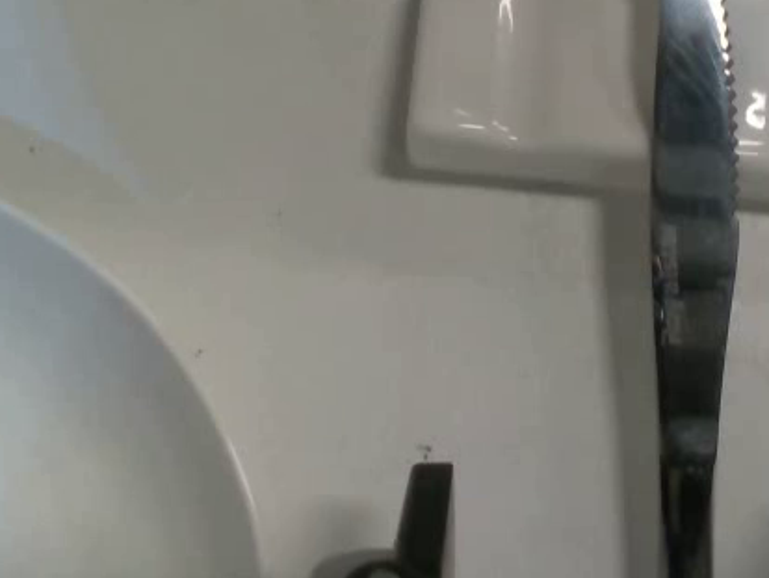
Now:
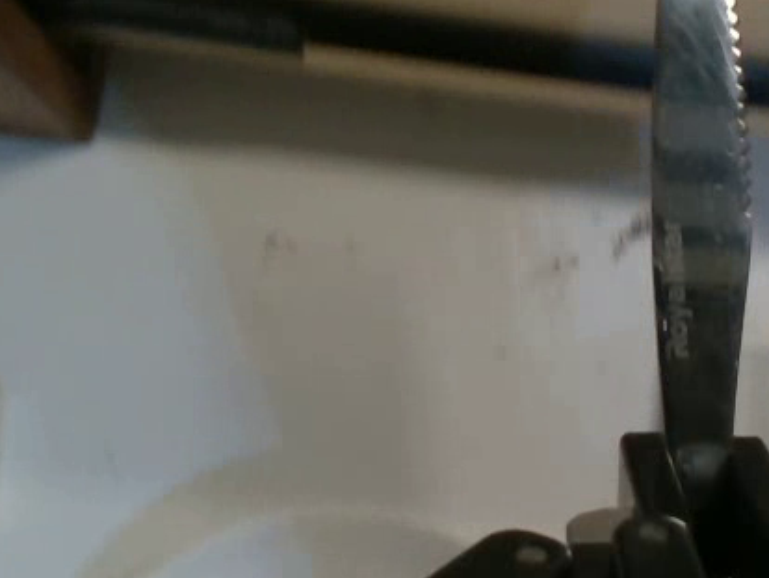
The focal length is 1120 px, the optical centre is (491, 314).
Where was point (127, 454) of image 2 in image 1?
out of view
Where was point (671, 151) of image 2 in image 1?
moved
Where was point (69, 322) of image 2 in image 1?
out of view
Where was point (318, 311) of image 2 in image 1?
out of view
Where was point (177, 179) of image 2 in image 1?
out of view
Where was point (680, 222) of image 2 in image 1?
moved
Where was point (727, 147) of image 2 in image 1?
moved
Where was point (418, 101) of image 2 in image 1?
out of view
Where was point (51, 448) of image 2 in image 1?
out of view
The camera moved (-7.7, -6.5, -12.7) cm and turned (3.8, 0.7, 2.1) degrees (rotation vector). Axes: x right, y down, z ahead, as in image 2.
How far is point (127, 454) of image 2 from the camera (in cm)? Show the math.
Same point in image 1: out of view, so can't triangulate
Depth by eye: about 34.5 cm
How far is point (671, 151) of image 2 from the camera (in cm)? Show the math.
Same point in image 1: it moved, so can't triangulate
Depth by eye: about 17.5 cm
